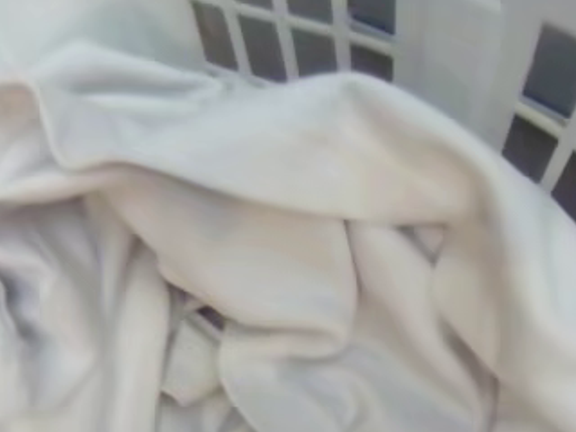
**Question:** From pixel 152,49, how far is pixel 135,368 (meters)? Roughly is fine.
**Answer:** approx. 0.13 m

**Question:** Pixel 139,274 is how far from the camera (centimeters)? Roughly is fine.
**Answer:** approx. 21 cm

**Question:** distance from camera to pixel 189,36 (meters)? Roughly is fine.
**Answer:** approx. 0.24 m

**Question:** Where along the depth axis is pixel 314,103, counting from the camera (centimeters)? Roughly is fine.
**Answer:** approx. 17 cm

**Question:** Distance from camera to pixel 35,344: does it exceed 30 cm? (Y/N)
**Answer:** N

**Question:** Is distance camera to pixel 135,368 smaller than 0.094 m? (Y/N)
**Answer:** N

